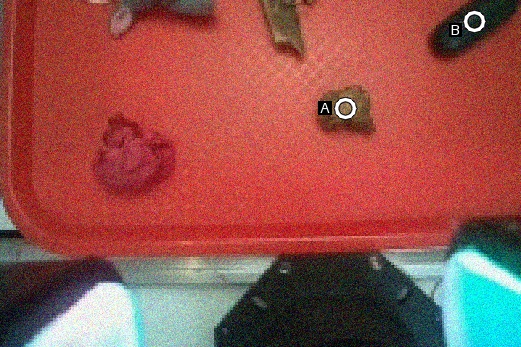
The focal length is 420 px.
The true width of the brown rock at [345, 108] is 0.037 meters.
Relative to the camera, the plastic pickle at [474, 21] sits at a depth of 0.305 meters.
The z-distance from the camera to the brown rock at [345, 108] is 0.297 meters.
